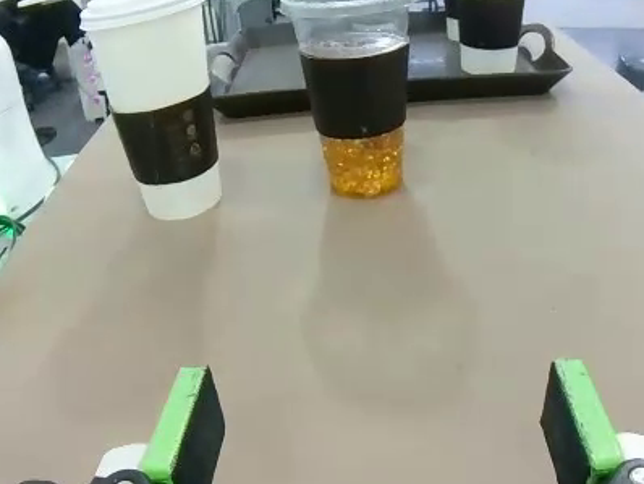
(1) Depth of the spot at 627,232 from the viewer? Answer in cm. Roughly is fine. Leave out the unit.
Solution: 35
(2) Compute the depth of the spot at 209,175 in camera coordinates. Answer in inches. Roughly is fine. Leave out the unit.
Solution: 17
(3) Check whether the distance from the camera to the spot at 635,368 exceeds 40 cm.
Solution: nope
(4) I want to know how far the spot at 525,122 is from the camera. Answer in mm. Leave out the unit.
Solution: 513
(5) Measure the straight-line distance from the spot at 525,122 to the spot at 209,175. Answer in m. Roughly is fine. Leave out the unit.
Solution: 0.29
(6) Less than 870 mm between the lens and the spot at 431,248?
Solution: yep
